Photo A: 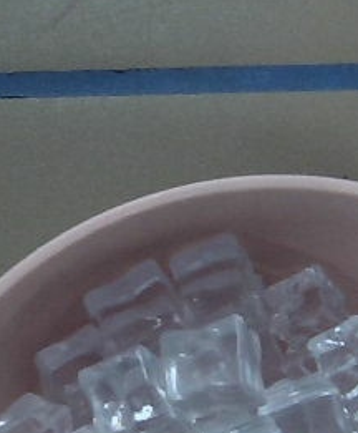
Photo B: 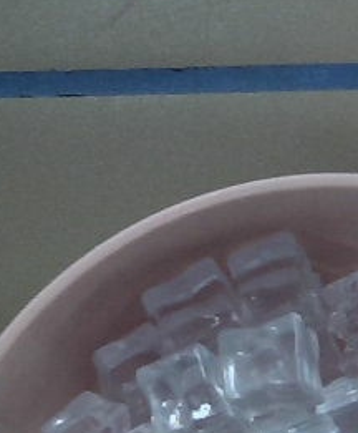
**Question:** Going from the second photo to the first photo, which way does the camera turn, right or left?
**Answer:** Right

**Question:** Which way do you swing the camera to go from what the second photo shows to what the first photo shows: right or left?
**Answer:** Right

